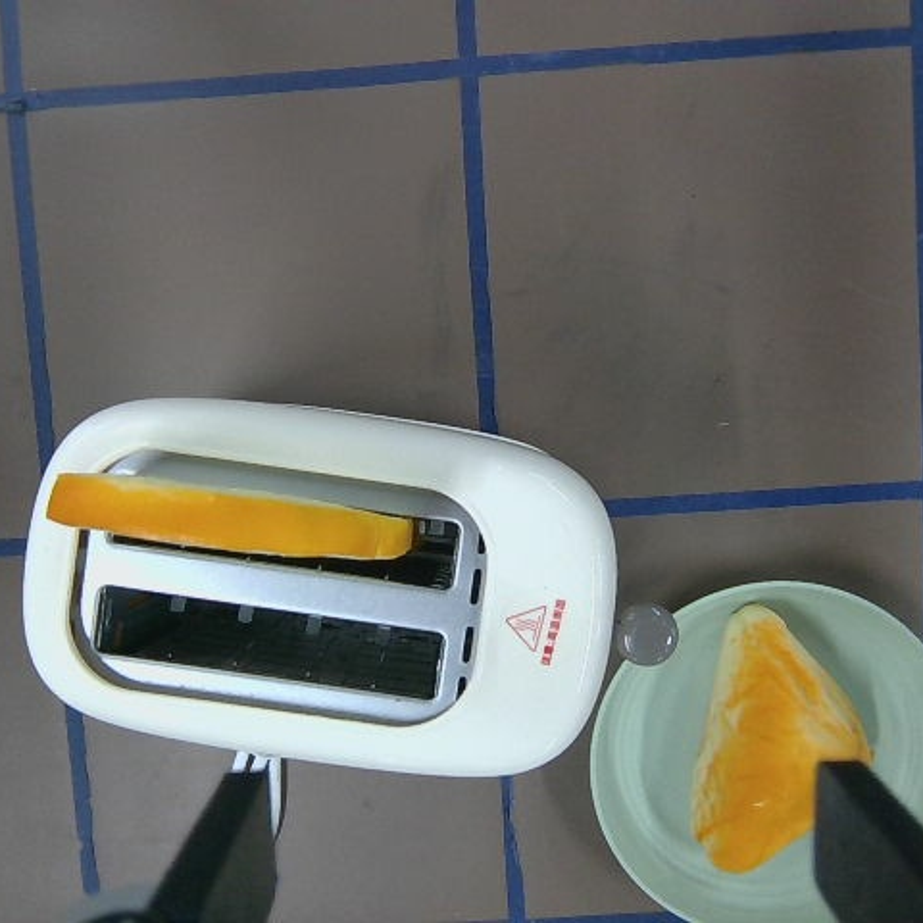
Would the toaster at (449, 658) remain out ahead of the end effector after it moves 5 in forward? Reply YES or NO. YES
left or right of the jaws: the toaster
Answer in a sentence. To center on the toaster, the arm must translate left.
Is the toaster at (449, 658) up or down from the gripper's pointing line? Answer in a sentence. To aim directly at the toaster at (449, 658), the end effector must shift, in its own frame, down.
